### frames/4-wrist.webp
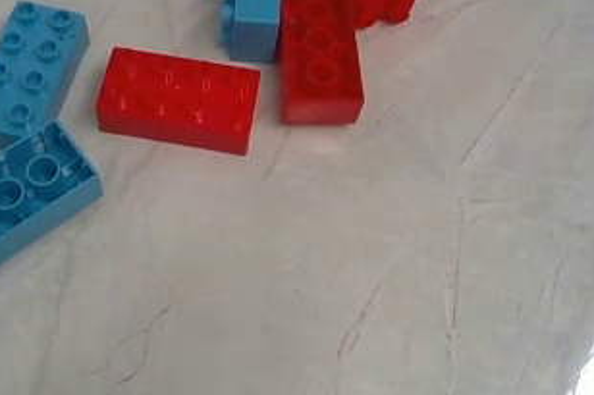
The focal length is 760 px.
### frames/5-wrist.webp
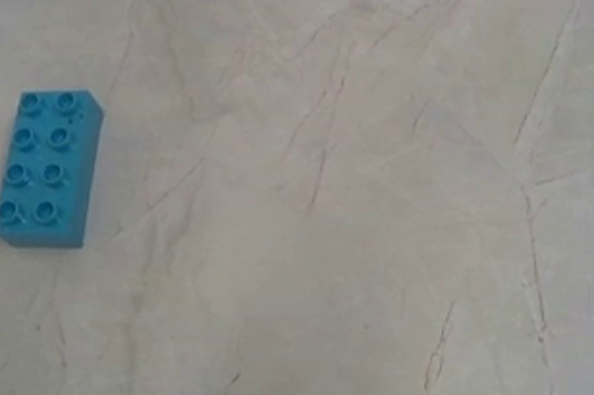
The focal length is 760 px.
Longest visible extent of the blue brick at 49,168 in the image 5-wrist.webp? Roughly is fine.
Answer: 6 centimetres
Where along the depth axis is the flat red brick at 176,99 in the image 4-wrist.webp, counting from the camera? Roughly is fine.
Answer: 31 centimetres
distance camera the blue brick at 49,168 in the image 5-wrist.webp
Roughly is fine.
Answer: 30 centimetres
